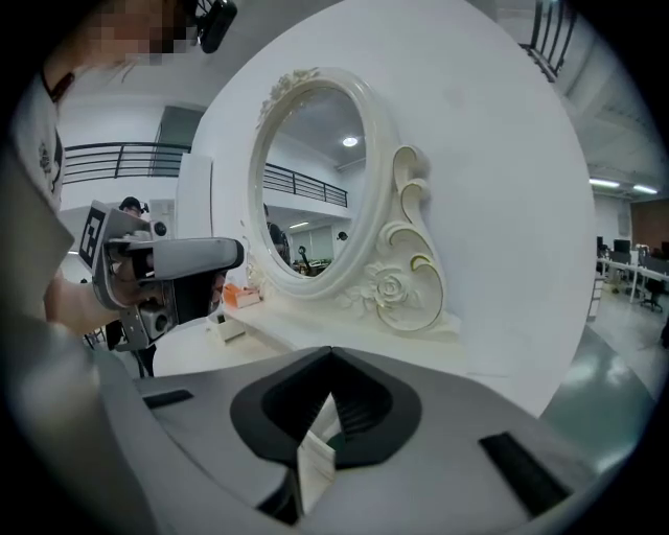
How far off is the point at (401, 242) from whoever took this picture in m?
0.234
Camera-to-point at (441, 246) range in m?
0.223
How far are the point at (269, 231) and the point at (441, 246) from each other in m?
0.516
